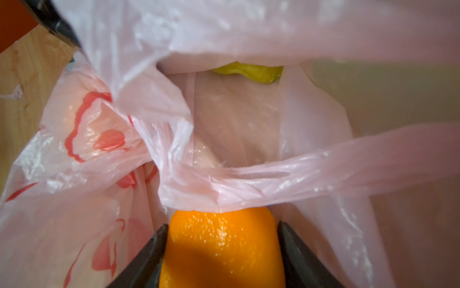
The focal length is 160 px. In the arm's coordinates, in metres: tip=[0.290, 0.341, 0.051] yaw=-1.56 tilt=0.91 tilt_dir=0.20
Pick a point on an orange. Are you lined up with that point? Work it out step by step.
Orange: at (221, 249)
Going straight down, the gripper lands at: (222, 231)
Offset right in the image ≈ 0.005 m
Offset up in the image ≈ -0.005 m
Image right, in the arm's axes = (cos(yaw), sin(yaw)) = (cos(-1.56), sin(-1.56)) = (0.011, -1.000)
Image up, in the arm's axes = (-sin(yaw), cos(yaw)) = (1.000, 0.011)
Move = offset right × image right + offset up × image up = 0.005 × (0.011, -1.000) + (-0.005) × (1.000, 0.011) = (-0.005, -0.005) m
Target = tip + move = (0.290, 0.341) + (-0.005, -0.005) = (0.285, 0.336) m
Length of the move = √((-0.005)² + (-0.005)²) = 0.007 m
Lined up (within 0.02 m)? 0.007 < 0.02, so yes
